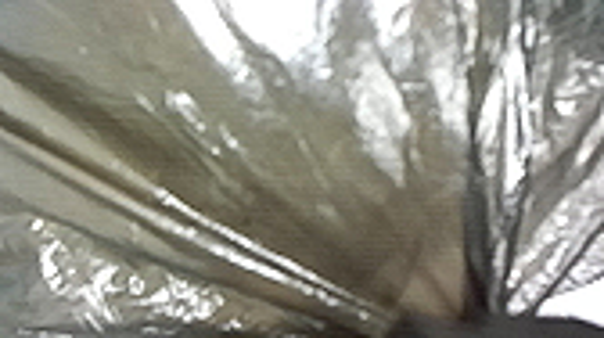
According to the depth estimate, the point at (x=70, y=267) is 0.161 m from the camera.
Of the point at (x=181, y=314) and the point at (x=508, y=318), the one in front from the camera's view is the point at (x=508, y=318).
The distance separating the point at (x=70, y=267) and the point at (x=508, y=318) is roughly 0.194 m.
